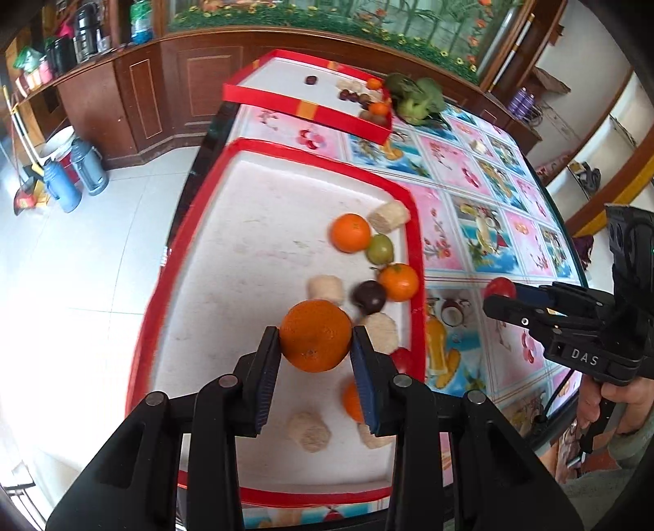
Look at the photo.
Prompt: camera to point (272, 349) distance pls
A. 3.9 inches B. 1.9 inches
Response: A. 3.9 inches

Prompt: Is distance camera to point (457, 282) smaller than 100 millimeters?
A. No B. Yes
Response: A. No

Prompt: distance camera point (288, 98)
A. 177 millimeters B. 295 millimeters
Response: B. 295 millimeters

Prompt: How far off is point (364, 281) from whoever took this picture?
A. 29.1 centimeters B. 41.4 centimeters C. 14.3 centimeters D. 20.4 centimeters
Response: D. 20.4 centimeters

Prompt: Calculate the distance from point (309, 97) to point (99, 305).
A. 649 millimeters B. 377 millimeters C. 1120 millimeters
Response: C. 1120 millimeters

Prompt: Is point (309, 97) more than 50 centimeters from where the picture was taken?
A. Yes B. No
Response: B. No

